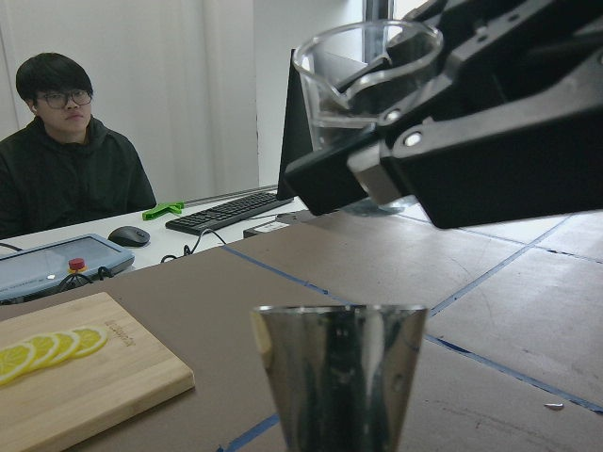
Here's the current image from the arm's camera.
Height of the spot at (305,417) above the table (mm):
182
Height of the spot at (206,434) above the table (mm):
0
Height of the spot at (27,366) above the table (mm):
26
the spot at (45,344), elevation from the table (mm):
28
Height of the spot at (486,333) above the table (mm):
0
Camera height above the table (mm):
278
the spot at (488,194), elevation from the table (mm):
253
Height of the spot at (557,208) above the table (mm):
252
